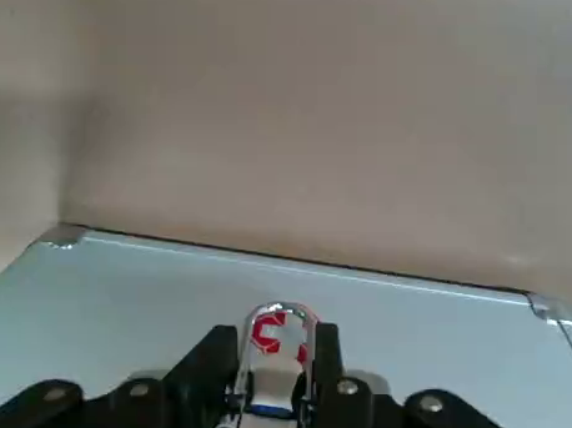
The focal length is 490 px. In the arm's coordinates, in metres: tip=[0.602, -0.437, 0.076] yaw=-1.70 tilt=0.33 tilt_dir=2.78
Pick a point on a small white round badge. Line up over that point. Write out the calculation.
Small white round badge: pixel (275, 332)
Where the gripper would land: (273, 348)
Gap right in the picture ≈ -0.001 m
Gap up in the picture ≈ -0.003 m
Picture right, in the arm's axes = (cos(yaw), sin(yaw)) = (cos(-1.70), sin(-1.70)) = (-0.129, -0.992)
Picture up, in the arm's axes = (-sin(yaw), cos(yaw)) = (0.992, -0.129)
Move = gap right × picture right + gap up × picture up = -0.001 × (-0.129, -0.992) + (-0.003) × (0.992, -0.129) = (-0.003, 0.001) m
Target = tip + move = (0.602, -0.437) + (-0.003, 0.001) = (0.599, -0.436) m
Length of the move = √((-0.003)² + 0.001²) = 0.003 m
Already lined up (within 0.02 m)? 0.003 < 0.02, so yes
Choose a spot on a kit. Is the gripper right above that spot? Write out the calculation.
Kit: pixel (436, 322)
Where the gripper would land: (273, 348)
Gap right in the picture ≈ 0.060 m
Gap up in the picture ≈ -0.018 m (measured in the arm's xy plane; from this camera angle, the point appears above the landing spot)
Picture right, in the arm's axes = (cos(yaw), sin(yaw)) = (cos(-1.70), sin(-1.70)) = (-0.129, -0.992)
Picture up, in the arm's axes = (-sin(yaw), cos(yaw)) = (0.992, -0.129)
Move = gap right × picture right + gap up × picture up = 0.060 × (-0.129, -0.992) + (-0.018) × (0.992, -0.129) = (-0.026, -0.057) m
Target = tip + move = (0.602, -0.437) + (-0.026, -0.057) = (0.576, -0.494) m
Length of the move = √((-0.026)² + (-0.057)²) = 0.063 m
Lined up (within 0.02 m)? 0.063 ≥ 0.02, so no
